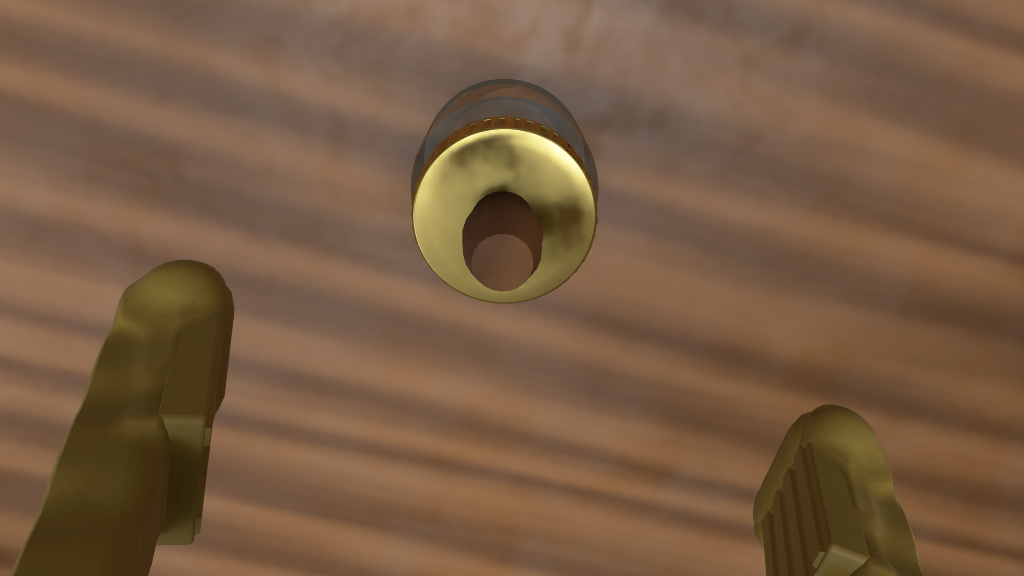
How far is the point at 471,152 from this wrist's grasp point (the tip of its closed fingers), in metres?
0.121

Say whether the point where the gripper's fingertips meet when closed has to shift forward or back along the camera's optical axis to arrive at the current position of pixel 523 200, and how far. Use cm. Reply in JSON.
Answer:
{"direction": "forward", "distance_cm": 10.5}

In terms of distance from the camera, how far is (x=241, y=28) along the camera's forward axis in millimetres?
304

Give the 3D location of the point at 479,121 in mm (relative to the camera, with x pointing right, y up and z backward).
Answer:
(-11, 56, -243)

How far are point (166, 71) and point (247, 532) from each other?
0.829 feet

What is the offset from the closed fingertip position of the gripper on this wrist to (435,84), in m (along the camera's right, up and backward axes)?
(-0.033, 0.109, -0.180)

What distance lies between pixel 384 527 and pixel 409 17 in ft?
0.896

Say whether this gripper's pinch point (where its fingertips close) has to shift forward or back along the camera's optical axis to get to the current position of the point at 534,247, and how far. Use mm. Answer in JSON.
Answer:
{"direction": "forward", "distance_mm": 77}

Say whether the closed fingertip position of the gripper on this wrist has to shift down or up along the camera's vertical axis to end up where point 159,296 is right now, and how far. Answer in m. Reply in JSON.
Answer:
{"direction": "up", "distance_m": 0.019}

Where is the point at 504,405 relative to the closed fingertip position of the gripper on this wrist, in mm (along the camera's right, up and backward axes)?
(-4, -41, -244)

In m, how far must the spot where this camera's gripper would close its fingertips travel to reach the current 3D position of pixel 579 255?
0.122

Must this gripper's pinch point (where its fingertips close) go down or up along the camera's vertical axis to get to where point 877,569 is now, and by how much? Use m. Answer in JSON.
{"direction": "down", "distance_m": 0.018}

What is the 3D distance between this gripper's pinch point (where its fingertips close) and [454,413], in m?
0.252

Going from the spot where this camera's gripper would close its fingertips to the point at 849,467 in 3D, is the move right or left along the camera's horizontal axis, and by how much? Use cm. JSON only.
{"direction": "right", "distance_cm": 5.6}

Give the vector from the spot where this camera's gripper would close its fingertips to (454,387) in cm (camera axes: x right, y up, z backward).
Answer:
(-3.0, -3.1, -24.0)

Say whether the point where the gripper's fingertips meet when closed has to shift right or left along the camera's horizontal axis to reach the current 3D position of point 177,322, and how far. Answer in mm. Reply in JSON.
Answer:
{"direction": "left", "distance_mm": 50}

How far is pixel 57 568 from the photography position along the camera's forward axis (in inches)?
2.68

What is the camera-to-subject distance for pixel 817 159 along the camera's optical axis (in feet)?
1.078

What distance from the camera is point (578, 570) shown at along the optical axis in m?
0.424

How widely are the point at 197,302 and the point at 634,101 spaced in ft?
0.803
